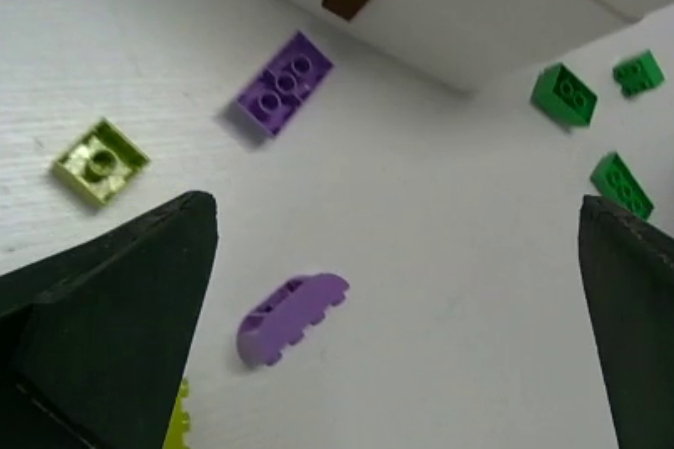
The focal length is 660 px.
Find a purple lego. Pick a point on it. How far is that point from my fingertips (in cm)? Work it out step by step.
Where the fingertips would meet: pixel (393, 209), depth ≈ 14.9 cm
Purple lego: pixel (275, 325), depth ≈ 34.0 cm
Forward = object depth − fingertip depth = 34.0 − 14.9 = 19.1 cm
Right of the fingertips ≈ -6.8 cm
Down from the fingertips ≈ 8.2 cm
Straight-line distance = √(forward² + right² + down²) = √(19.1² + (-6.8)² + 8.2²) = 21.9 cm
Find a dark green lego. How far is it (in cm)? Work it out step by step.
Pixel: (636, 74)
Edge pixels: (618, 84), (657, 65)
Span in pixels = √((657 − 618)² + (84 − 65)²) = 43 px
Physical span ≈ 3.7 cm
Distance = focal length × physical span / span in pixels = 660 × 3.7 / 43 = 56.8 cm
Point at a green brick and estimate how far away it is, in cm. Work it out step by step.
Pixel: (561, 96)
Edge pixels: (538, 76), (591, 118)
Span in pixels = √((591 − 538)² + (118 − 76)²) = 68 px
Physical span ≈ 5.6 cm
Distance = focal length × physical span / span in pixels = 660 × 5.6 / 68 = 54.4 cm
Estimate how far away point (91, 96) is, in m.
0.34
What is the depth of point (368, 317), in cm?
40.6
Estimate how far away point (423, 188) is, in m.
0.45
